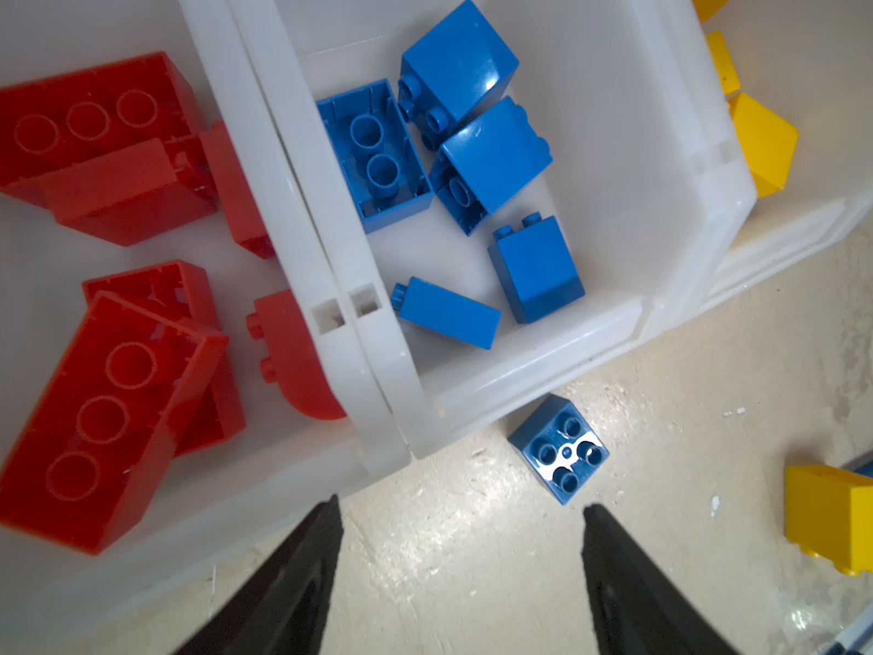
1. With respect to the gripper's fingertips, which is closer: the yellow lego located at x=766, y=135 or the small yellow brick located at x=719, y=42?
the yellow lego
2. jaws right of the red lego located at x=79, y=478?
yes
3. Does the red lego located at x=79, y=478 lie closer to the camera than the yellow lego located at x=766, y=135, or farther from it?
closer
4. Starting at the red lego located at x=79, y=478 in the picture, would you move down or up to reach the small yellow brick located at x=719, y=42?
up
